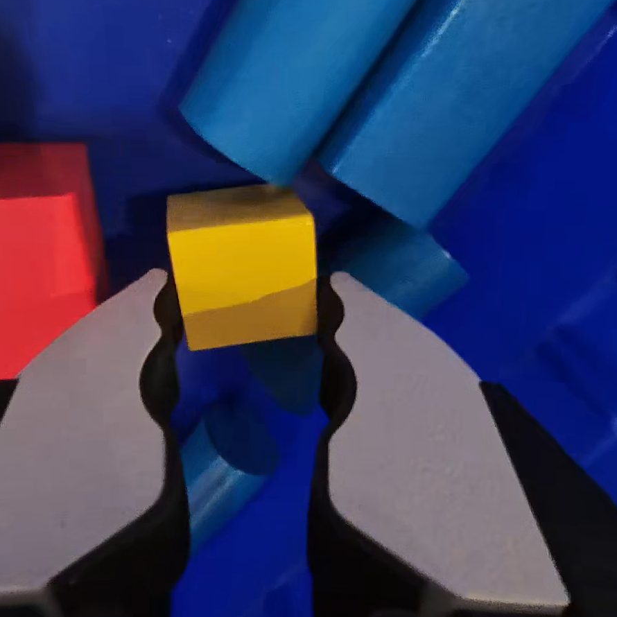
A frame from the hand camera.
For the spot at (540, 591) versus the red block located at (13, 247), closer to the camera is the spot at (540, 591).
For the small yellow block located at (242, 265) versus the spot at (452, 444), closer to the camera is the spot at (452, 444).
For the spot at (559, 263) versus the spot at (245, 3), closer to the camera is the spot at (245, 3).
From the lens, the spot at (572, 415) is about 129mm away.
The range from the camera to the spot at (476, 93) is 118mm.
The spot at (421, 26) is at a depth of 112mm.
